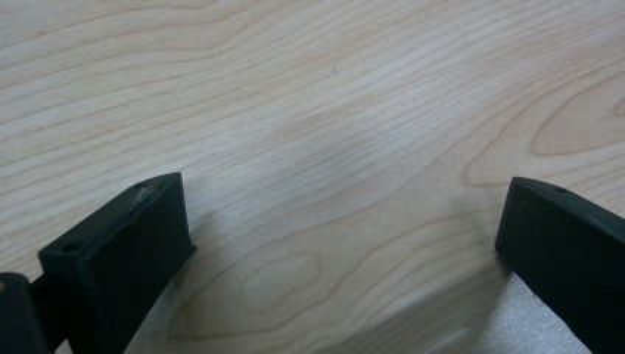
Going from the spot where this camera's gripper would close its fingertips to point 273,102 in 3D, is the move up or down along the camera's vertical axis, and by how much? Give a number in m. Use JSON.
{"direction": "up", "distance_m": 0.035}

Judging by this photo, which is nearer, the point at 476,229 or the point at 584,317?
the point at 584,317

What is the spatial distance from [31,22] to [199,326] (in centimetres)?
14.5

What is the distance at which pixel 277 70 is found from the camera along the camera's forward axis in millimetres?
124

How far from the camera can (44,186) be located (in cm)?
10.3

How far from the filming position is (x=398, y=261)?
94mm

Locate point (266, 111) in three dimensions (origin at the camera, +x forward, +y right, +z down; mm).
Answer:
(116, -17, -24)

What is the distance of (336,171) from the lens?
106mm

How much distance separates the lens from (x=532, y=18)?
0.136m

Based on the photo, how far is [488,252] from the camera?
0.311 ft

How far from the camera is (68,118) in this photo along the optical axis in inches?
4.50

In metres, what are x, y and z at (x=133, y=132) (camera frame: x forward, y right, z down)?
(0.112, -0.063, -0.016)

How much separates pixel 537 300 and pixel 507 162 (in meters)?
0.043

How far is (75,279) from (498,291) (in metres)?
0.101

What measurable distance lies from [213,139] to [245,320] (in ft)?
0.196

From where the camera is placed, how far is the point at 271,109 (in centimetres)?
11.6

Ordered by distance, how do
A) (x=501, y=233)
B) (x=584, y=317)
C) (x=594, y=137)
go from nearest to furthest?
1. (x=584, y=317)
2. (x=501, y=233)
3. (x=594, y=137)

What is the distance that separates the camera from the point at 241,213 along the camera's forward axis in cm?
10.0

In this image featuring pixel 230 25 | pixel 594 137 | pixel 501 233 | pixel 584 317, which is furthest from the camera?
pixel 230 25

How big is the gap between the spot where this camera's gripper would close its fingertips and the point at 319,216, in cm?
1.7

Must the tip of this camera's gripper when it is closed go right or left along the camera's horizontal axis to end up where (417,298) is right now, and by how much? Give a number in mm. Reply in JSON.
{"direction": "right", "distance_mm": 20}

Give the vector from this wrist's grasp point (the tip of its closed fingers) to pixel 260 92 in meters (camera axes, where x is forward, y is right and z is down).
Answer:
(0.006, -0.029, -0.039)

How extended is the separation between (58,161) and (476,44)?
16.2 centimetres

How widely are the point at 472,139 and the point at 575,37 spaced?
73 millimetres

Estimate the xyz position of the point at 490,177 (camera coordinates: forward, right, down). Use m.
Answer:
(0.105, 0.058, 0.000)

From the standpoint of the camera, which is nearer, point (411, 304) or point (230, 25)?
point (411, 304)
